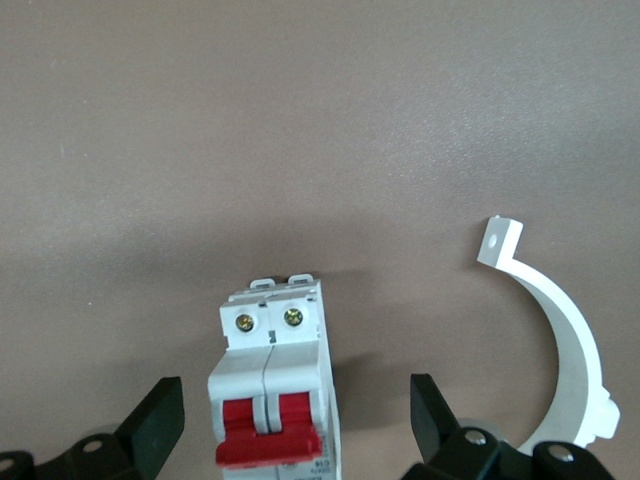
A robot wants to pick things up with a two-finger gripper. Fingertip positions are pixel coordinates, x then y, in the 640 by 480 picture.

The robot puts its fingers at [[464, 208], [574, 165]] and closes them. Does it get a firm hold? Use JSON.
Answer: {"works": false, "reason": "slips"}

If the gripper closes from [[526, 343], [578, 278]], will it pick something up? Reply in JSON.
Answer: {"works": true}

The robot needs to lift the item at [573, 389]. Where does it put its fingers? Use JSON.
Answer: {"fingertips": [[521, 332], [594, 309]]}

